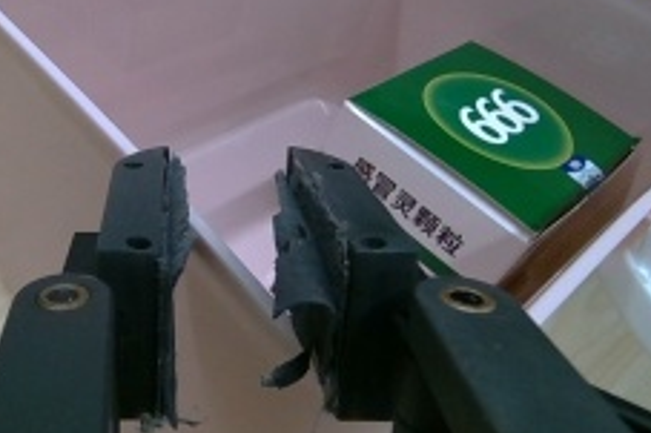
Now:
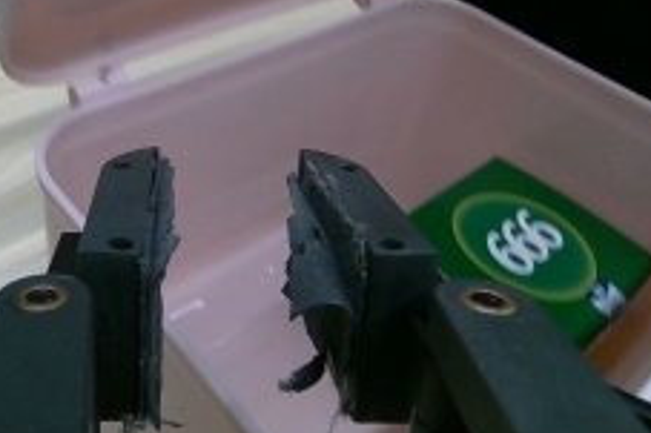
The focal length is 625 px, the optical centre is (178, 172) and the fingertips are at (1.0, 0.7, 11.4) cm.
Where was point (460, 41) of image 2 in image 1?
out of view
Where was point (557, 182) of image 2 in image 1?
[534, 66]
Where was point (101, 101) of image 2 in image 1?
out of view
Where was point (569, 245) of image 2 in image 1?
[545, 121]
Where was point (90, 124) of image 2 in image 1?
out of view
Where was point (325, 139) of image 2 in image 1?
[287, 17]
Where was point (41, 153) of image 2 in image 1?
out of view
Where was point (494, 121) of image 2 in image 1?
[472, 4]
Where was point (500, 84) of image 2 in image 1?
out of view
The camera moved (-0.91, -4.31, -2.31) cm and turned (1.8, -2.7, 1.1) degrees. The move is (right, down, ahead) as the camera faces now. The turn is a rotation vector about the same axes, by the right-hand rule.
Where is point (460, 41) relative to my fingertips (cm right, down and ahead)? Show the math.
Match in image 1: out of view, so can't triangulate
Depth by eye ≈ 28.8 cm
Right of the camera = (x - centre x) × depth / focal length = (460 - 178) × 28.8 / 625 = 13.0 cm
Down from the camera = (y - centre y) × depth / focal length = (41 - 172) × 28.8 / 625 = -6.0 cm
From the fingertips = (right, down, depth) - fingertips = (13.0, -6.0, 28.8) - (1.0, 0.7, 11.4) = (12.0, -6.7, 17.4) cm
Would closing now pinch that exact spot? no
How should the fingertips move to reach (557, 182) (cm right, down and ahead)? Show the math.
Match in image 1: (534, 66)
Lens distortion: small
With the camera's turn undone = (534, 66) rotated by (-1.8, 2.7, -1.1) degrees = (570, 76)
Parallax in y = 76 - 182 = -106 px
Pixels from centre = 76 - 172 = -96 px
Depth = (focal length × move down - pixels from centre × move ahead) / parallax = (625 × (-4.31) - (-96) × (-2.31)) / (-106) = (-2693.75 - 221.76) / (-106) = -2915.51 / (-106) = 27.5 cm
Right of the camera ≈ 16.9 cm
Down from the camera ≈ 0.4 cm
From the fingertips = (right, down, depth) - fingertips = (16.9, 0.4, 27.5) - (1.0, 0.7, 11.4) = (15.9, -0.3, 16.1) cm
Would closing now pinch that exact spot? no
